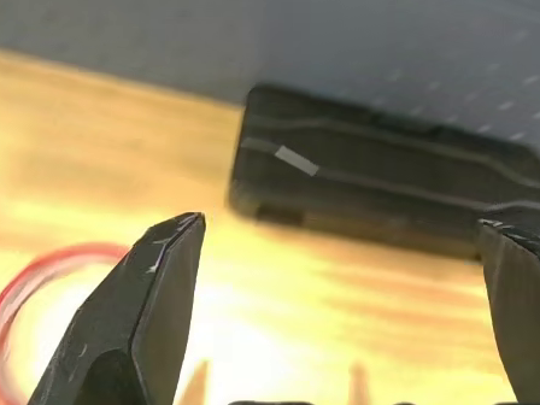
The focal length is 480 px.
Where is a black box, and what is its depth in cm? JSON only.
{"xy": [388, 171], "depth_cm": 28.0}
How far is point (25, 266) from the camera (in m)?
0.24
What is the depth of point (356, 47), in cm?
26.4
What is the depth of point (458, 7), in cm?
23.8
